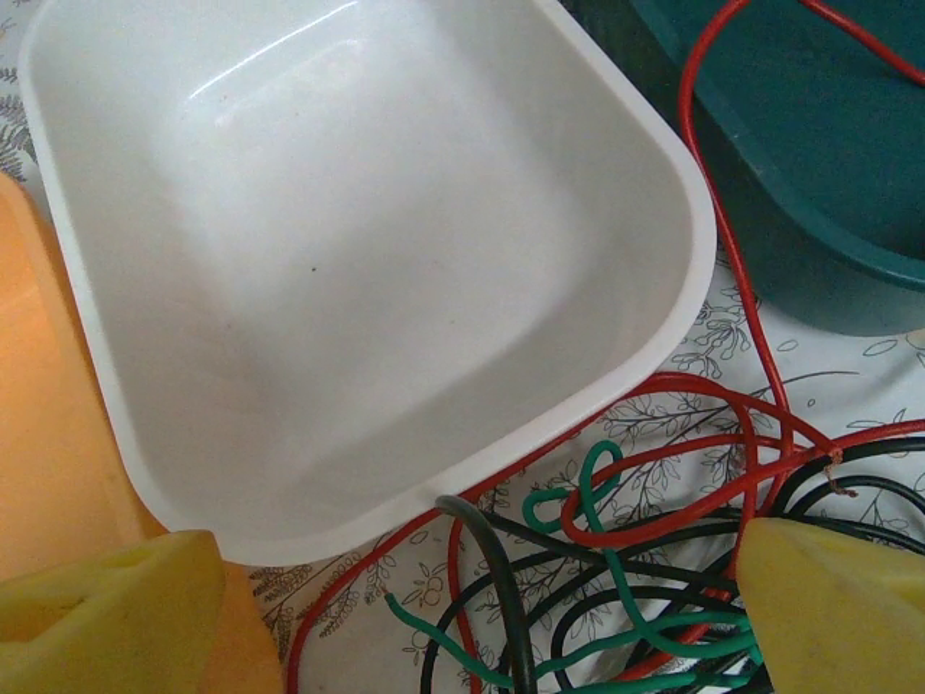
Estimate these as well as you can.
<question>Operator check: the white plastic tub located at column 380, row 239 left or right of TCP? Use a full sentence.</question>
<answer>The side of the gripper that the white plastic tub located at column 380, row 239 is on is the left.</answer>
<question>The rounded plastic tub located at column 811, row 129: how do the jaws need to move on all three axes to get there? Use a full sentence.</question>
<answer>Expressed in the hand's own frame, the displacement to the rounded plastic tub located at column 811, row 129 is 124 mm right, 55 mm up and 151 mm forward.</answer>
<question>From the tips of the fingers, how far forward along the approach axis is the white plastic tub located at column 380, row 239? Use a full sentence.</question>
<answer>The along-axis distance from the fingertips to the white plastic tub located at column 380, row 239 works out to 149 mm.</answer>
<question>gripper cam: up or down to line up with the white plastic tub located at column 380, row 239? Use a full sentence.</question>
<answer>To line up on the white plastic tub located at column 380, row 239, the camera view shows the gripper should go up.</answer>
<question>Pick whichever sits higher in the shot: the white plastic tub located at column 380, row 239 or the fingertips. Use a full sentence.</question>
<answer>The white plastic tub located at column 380, row 239 is higher in the shot.</answer>
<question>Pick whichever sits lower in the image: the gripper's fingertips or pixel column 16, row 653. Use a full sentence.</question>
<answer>In the image, pixel column 16, row 653 appears lower than the gripper's fingertips.</answer>
